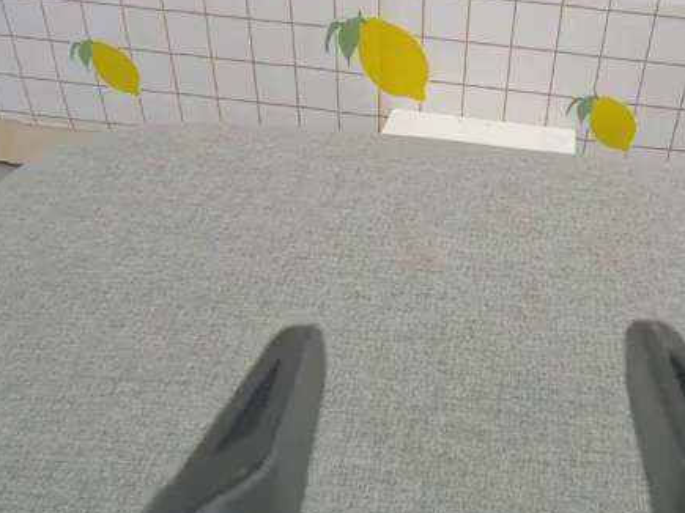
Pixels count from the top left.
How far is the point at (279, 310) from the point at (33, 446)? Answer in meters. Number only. 0.091
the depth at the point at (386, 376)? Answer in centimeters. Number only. 25.3
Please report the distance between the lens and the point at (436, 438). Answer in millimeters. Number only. 229
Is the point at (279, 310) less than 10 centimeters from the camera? no
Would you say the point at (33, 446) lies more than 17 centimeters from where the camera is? yes
